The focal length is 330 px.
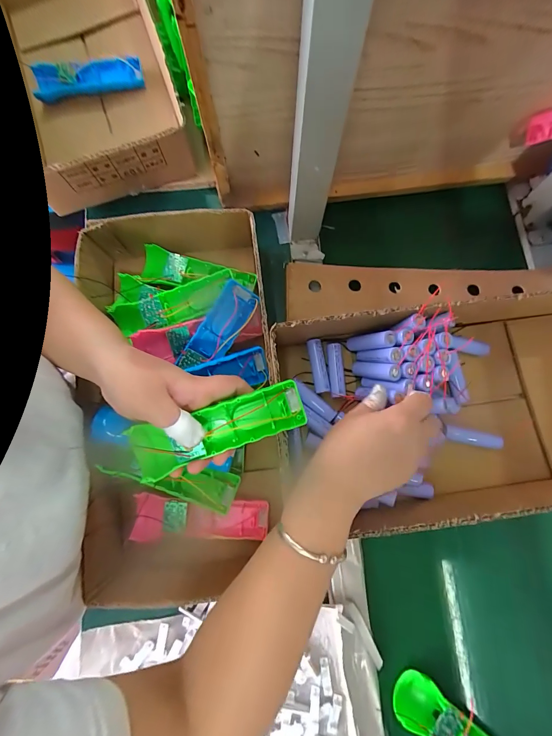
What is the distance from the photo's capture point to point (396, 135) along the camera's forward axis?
15.33 inches

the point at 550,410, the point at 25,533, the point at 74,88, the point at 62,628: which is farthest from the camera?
the point at 74,88

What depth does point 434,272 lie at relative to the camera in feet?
1.515

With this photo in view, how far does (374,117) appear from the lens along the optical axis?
36.7cm

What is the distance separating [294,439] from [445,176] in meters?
0.430

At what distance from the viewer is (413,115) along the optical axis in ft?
1.204

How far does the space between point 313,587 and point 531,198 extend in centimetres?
56.8

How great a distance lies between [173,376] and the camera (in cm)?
26.4

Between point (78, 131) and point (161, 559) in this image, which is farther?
point (78, 131)

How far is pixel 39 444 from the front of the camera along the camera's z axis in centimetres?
26.4

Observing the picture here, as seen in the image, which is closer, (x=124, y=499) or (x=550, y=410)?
(x=124, y=499)

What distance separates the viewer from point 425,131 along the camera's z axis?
39.7 cm

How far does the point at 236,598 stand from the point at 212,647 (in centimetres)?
3.4

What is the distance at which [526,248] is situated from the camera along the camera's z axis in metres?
0.483

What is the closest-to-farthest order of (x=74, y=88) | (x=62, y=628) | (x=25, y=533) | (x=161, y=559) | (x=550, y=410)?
(x=25, y=533) → (x=62, y=628) → (x=161, y=559) → (x=550, y=410) → (x=74, y=88)

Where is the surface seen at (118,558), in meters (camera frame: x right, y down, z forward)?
(-0.173, 0.209, 0.358)

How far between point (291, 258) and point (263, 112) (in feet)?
0.560

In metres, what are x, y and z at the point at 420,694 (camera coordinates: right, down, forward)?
(0.162, 0.366, 0.365)

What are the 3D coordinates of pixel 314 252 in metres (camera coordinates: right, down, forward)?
(0.056, -0.165, 0.464)

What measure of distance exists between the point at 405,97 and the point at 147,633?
66.1 cm

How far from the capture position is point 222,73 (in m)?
0.293

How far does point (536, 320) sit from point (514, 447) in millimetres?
169
